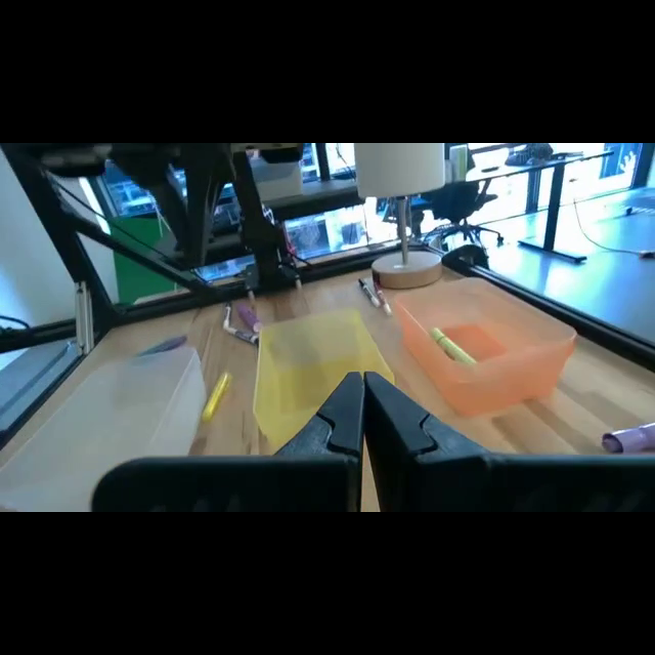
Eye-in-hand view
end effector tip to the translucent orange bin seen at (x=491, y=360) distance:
0.223 m
